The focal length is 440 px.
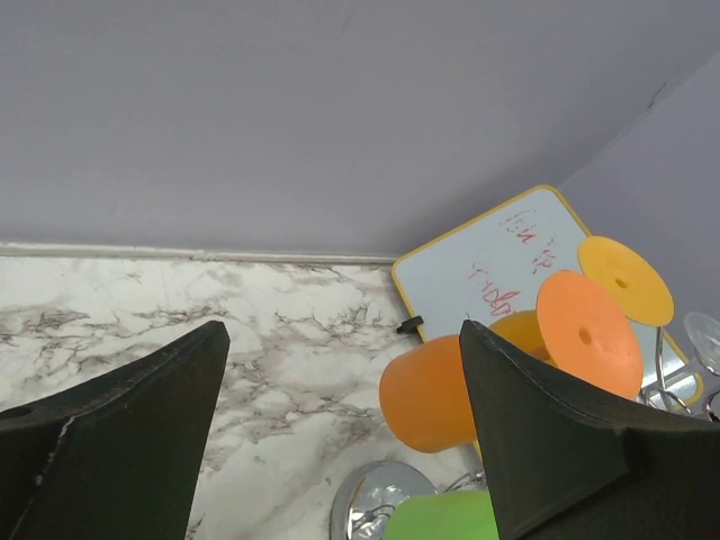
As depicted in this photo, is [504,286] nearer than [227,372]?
No

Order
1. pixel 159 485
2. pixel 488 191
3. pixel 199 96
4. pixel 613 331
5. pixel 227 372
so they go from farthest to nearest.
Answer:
1. pixel 488 191
2. pixel 227 372
3. pixel 199 96
4. pixel 613 331
5. pixel 159 485

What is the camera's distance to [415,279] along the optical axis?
682mm

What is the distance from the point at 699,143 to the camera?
61.5 centimetres

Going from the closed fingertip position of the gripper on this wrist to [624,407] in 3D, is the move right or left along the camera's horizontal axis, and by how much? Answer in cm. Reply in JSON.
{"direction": "right", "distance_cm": 5.3}

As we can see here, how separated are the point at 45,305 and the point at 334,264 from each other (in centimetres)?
36.6

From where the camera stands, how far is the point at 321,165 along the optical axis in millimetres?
512

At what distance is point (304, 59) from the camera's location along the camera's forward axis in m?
0.384

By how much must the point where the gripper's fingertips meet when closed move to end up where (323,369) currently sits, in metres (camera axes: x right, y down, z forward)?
(-0.044, 0.099, 0.402)

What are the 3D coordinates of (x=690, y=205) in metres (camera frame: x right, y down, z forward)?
(0.468, -0.101, 0.625)

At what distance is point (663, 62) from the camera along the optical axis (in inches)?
22.65

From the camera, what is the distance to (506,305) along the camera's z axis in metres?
0.624

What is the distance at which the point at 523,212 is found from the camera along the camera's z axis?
663mm

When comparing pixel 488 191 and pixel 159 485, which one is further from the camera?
pixel 488 191

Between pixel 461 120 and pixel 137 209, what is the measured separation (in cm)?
38.3

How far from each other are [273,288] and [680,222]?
59.0 centimetres

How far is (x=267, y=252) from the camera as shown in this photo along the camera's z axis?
612 mm

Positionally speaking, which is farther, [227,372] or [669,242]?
[669,242]

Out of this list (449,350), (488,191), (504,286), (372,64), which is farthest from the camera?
(488,191)

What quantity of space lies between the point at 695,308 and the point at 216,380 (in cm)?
71.2

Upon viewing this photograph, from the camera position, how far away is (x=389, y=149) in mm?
528

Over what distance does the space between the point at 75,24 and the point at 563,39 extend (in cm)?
45.6

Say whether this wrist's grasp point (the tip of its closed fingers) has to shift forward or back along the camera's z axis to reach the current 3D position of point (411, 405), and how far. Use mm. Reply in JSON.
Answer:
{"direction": "forward", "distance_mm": 151}

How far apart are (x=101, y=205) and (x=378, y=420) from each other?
395 mm

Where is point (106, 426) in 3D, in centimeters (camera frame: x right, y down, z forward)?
(-4.7, 2.8, 7.9)

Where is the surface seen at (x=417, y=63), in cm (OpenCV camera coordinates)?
(5.3, -20.9, 43.2)

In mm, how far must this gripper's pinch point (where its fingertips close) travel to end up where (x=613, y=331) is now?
176
